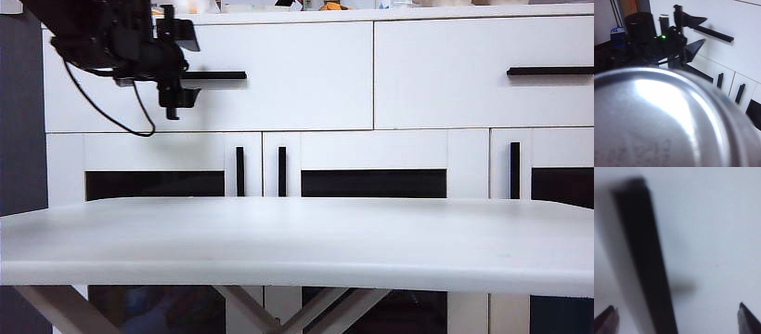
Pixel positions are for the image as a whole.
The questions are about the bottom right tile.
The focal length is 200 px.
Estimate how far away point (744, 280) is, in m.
0.128
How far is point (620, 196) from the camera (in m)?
0.090
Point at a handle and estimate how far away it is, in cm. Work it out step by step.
Position in the image: (644, 256)
Edges: (633, 264), (662, 254)
Apparent span = √((662 - 633)² + (264 - 254)²) = 31 px
Physical span ≈ 1.7 cm
Distance from the camera = focal length · physical span / apparent span = 200 · 1.7 / 31 = 11.0 cm
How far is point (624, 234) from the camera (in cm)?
10.1
